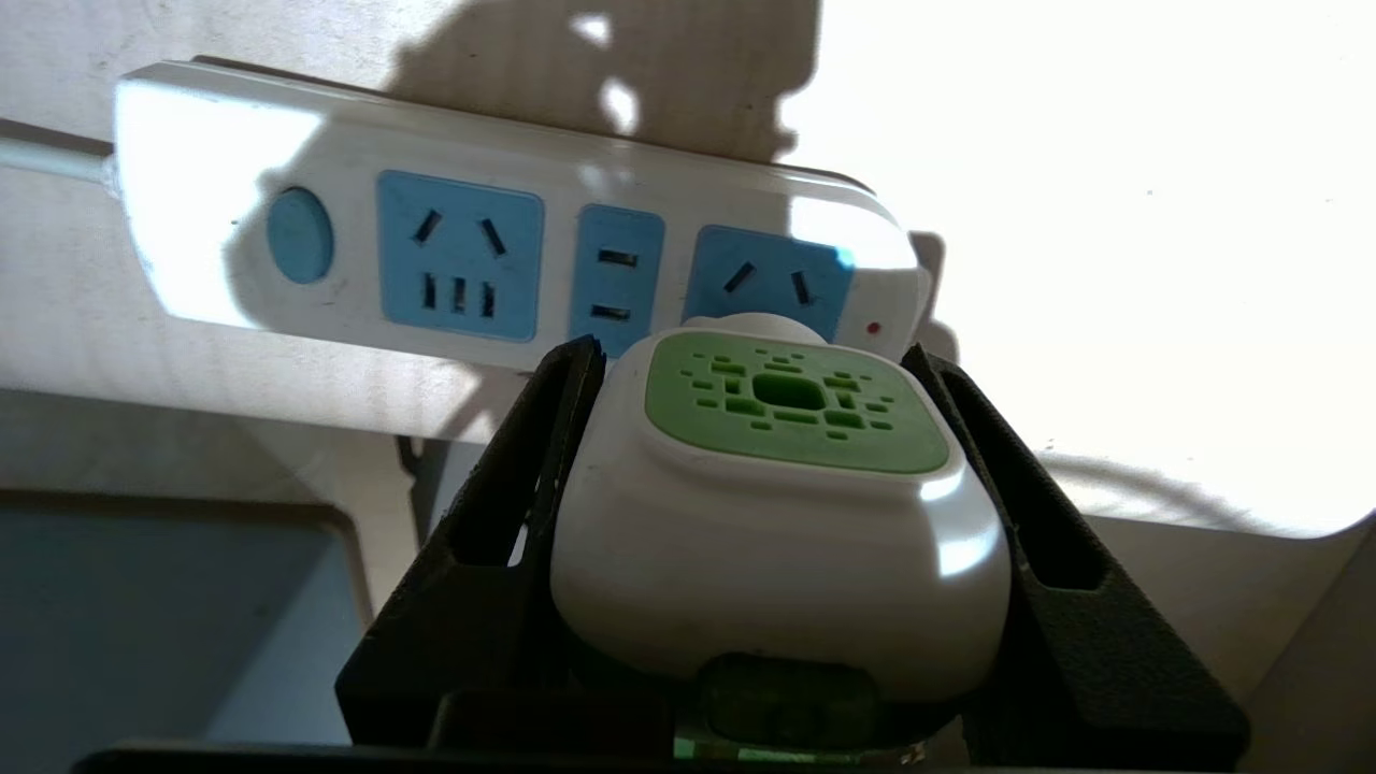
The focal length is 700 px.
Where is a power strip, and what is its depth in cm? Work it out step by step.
Position in the image: (484, 257)
Endpoints: (118, 178), (917, 314)
Apparent size = √((917 − 118)² + (314 − 178)²) = 810 px
True size ≈ 15.5 cm
Distance from the camera = focal length × true size / apparent size = 700 × 15.5 / 810 = 13.4 cm
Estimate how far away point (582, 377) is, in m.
0.10
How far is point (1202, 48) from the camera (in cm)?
13.3
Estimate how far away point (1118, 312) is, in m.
0.15
